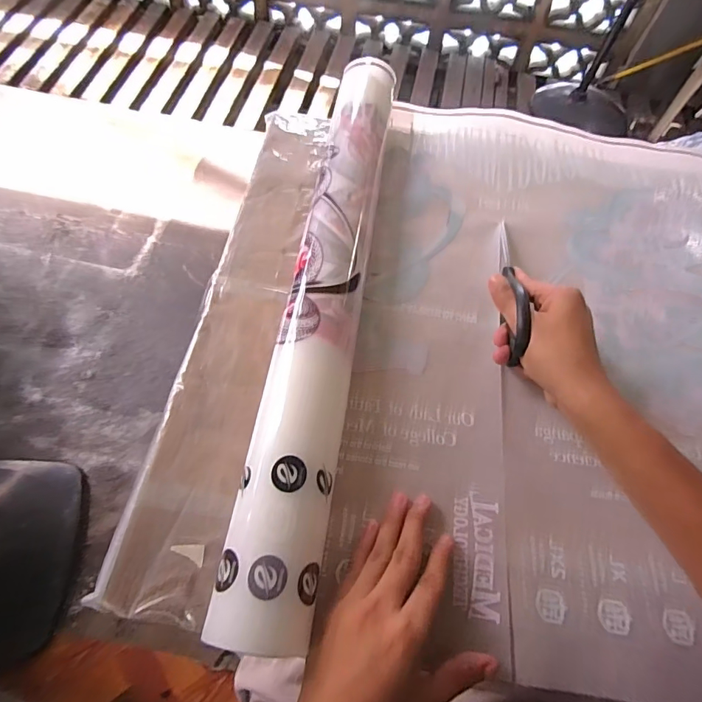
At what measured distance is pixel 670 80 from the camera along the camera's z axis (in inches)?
73.54

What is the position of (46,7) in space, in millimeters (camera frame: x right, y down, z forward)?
(-1424, -1607, 2045)

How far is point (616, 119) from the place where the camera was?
1.821 meters

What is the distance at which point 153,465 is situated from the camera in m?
0.349

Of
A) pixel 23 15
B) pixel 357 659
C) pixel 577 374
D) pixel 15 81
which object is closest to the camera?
pixel 357 659

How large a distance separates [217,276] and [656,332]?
1.439ft

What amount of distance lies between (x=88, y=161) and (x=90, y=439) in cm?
108.7

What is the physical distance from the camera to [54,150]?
1.677 meters

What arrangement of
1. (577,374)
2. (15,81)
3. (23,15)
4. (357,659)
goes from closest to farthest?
(357,659) → (577,374) → (15,81) → (23,15)

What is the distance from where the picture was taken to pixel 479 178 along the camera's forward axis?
51.4 cm

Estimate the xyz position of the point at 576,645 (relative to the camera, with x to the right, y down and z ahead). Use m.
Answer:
(0.157, 0.205, 0.304)

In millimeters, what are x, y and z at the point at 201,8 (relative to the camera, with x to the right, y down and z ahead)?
(-721, -1653, 2113)

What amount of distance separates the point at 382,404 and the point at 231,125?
1742mm

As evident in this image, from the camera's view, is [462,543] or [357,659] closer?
[357,659]

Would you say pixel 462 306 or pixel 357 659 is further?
pixel 462 306

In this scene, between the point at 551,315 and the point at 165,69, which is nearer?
the point at 551,315

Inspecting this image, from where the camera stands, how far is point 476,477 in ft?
1.172

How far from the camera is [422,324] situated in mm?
421

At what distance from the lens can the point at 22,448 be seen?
114.8 centimetres

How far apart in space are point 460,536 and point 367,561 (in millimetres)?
77

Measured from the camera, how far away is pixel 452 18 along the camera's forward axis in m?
1.979

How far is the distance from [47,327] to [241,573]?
133.6 cm
